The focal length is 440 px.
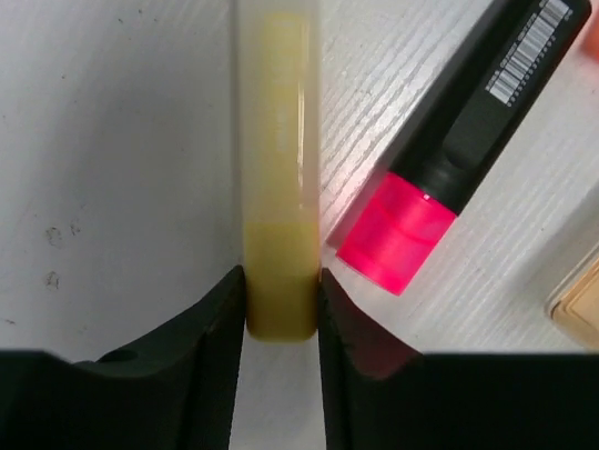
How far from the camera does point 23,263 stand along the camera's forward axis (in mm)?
143

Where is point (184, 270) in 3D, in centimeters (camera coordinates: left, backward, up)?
(3.9, -14.7, -1.5)

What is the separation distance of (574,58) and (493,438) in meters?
0.148

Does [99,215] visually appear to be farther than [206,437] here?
Yes

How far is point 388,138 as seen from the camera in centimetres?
14.0

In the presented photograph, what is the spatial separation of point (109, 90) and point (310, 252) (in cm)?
7.9

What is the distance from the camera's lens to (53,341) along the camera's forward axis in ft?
0.492

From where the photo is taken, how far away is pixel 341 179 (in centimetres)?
14.3

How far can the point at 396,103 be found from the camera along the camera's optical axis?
0.138m

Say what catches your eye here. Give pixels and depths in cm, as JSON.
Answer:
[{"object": "pink-ended highlighter", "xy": [466, 168], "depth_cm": 13.1}, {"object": "pale yellow stick", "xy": [278, 145], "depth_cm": 12.8}]

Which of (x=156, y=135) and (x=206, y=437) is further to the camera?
(x=156, y=135)

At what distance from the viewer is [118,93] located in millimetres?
132

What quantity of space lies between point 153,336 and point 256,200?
0.054 meters

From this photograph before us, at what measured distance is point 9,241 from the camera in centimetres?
14.1

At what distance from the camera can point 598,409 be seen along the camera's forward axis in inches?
1.23

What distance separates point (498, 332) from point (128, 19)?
16.3 centimetres

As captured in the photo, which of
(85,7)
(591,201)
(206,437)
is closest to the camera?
(206,437)

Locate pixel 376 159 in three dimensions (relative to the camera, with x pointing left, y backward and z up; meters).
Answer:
(-0.025, -0.142, 0.021)
